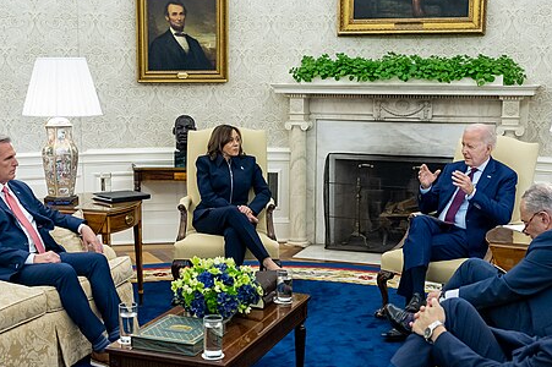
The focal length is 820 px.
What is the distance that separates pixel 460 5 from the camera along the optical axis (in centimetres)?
735

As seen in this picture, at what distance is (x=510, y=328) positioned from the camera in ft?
11.8

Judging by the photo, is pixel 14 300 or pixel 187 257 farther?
pixel 187 257

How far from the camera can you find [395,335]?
5144mm

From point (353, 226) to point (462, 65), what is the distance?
1843 mm

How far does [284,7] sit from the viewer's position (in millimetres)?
7839

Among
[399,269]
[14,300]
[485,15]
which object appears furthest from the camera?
[485,15]

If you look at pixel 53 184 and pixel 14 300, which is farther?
pixel 53 184

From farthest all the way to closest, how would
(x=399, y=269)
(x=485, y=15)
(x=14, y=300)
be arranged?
1. (x=485, y=15)
2. (x=399, y=269)
3. (x=14, y=300)

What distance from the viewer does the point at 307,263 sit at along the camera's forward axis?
722 cm

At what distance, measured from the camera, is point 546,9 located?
7.08 m

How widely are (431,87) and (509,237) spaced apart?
2701 millimetres

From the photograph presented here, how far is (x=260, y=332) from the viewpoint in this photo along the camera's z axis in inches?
145

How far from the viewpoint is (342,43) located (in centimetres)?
777

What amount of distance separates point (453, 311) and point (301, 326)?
4.30 ft

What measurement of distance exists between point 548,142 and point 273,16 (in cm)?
277

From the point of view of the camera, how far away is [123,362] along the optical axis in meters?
3.39

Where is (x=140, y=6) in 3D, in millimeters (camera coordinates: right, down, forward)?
(-1285, -1668, 7734)

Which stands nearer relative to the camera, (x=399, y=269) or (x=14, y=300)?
(x=14, y=300)

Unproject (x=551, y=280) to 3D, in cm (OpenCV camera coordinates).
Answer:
(114, 41, 344)

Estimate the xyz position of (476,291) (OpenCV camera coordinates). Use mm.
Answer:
(887, 480, 3641)

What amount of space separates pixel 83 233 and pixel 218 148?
54.3 inches

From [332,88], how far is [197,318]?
4.15 meters
